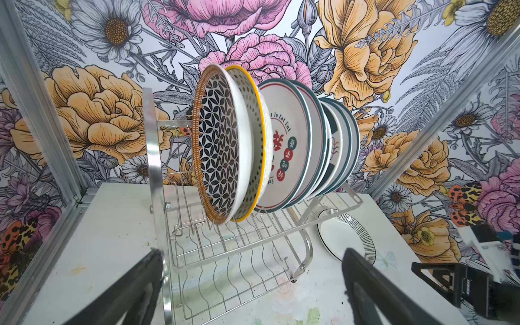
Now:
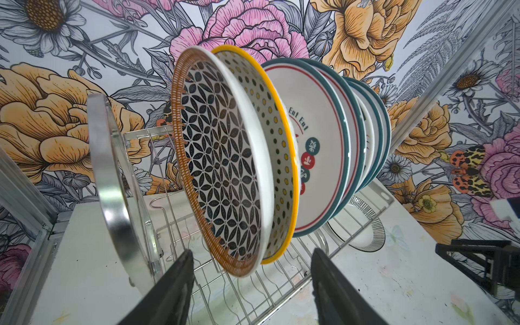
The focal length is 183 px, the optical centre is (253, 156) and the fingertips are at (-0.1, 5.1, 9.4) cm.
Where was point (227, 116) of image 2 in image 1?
[231, 113]
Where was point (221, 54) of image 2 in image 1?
[232, 71]
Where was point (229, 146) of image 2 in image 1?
[230, 135]
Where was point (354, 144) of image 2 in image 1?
[319, 141]
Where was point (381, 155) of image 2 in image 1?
[350, 160]
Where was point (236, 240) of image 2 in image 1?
[226, 206]
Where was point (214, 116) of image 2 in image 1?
[223, 113]
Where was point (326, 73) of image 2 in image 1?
[304, 89]
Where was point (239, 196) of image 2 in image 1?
[233, 174]
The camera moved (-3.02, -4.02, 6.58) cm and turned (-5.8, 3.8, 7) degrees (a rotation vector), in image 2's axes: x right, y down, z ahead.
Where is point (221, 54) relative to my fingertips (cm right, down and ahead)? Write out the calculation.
In image 1: (232, 71)
Lens distortion: small
Without the rotation = (232, 71) rotated by (5.8, -3.8, -7) degrees = (206, 50)
Shift in x = 206 - 221 = -15 px
Pixels from centre = 206 - 253 = -47 px
Depth = (focal length * move right - pixels from centre * move ahead) / shift = (183 * (-3.02) - (-47) * 6.58) / (-15) = (-552.66 - (-309.26)) / (-15) = -243.4 / (-15) = 16.2 cm
Right of the camera ≈ -2.8 cm
Down from the camera ≈ -8.4 cm
From the fingertips = (right, down, depth) - fingertips = (-2.8, -8.4, 16.2) - (-0.1, 5.1, 9.4) = (-2.7, -13.5, 6.8) cm
Would the fingertips close on that exact spot? no
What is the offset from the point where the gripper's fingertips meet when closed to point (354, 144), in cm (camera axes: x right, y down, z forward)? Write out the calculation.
In image 1: (319, 141)
Lens distortion: small
Without the rotation = (319, 141) rotated by (5.8, -3.8, -7) degrees = (303, 115)
Shift in x = 303 - 354 = -51 px
Pixels from centre = 303 - 253 = 50 px
Depth = (focal length * move right - pixels from centre * move ahead) / shift = (183 * (-3.02) - 50 * 6.58) / (-51) = (-552.66 - 329) / (-51) = -881.66 / (-51) = 17.3 cm
Right of the camera = (x - centre x) * depth / focal length = (354 - 253) * 17.3 / 183 = 9.5 cm
Down from the camera = (y - centre y) * depth / focal length = (144 - 156) * 17.3 / 183 = -1.1 cm
From the fingertips = (right, down, depth) - fingertips = (9.5, -1.1, 17.3) - (-0.1, 5.1, 9.4) = (9.6, -6.2, 7.9) cm
Would the fingertips close on that exact spot? no
